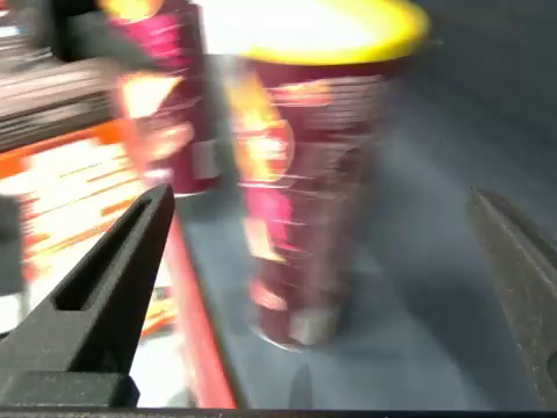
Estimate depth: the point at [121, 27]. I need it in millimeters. 277 millimeters
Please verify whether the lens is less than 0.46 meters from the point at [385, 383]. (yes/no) Yes
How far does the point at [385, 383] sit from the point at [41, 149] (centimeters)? 66.4 centimeters
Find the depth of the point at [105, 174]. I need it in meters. 0.608 meters
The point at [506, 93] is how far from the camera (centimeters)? 36.1 centimeters
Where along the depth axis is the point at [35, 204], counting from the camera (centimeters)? 56.0 centimeters
